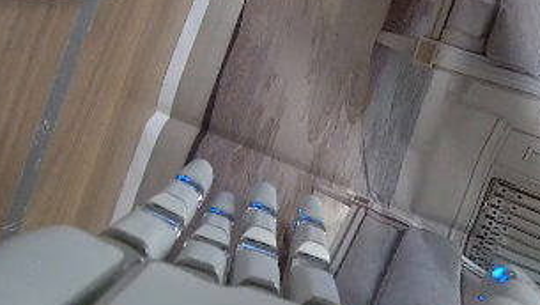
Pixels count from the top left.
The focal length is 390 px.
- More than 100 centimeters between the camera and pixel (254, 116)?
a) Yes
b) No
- b)
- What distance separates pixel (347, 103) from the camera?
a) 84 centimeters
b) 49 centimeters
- b)
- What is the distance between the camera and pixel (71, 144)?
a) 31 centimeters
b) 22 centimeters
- a)
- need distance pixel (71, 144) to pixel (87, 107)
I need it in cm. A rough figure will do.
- 3 centimeters
